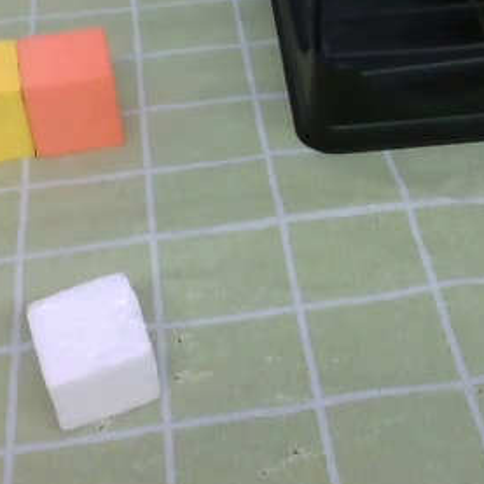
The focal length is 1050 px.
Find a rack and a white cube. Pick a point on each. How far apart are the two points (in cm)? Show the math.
Rack: at (407, 46), depth ≈ 49.1 cm
White cube: at (93, 346), depth ≈ 35.1 cm
Gap in the image plane ≈ 16.7 cm
Depth gap = 49.1 − 35.1 = 14.0 cm
Total distance = √(gap in the image plane² + depth gap²) = √(16.7² + 14.0²) = 21.8 cm
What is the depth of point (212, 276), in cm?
41.0
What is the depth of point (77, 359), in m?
0.35
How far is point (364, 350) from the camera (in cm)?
37.9
